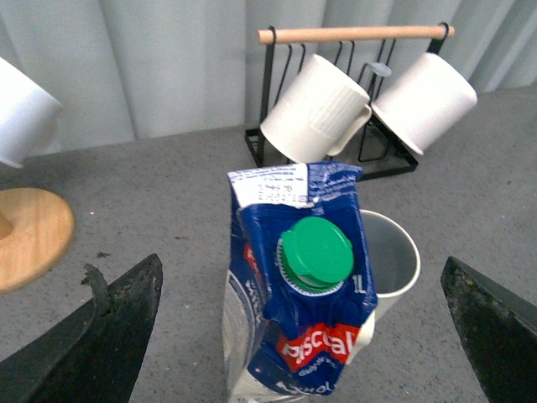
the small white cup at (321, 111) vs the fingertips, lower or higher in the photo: higher
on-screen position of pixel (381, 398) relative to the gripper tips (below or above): below
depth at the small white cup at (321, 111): 34 centimetres
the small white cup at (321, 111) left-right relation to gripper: right
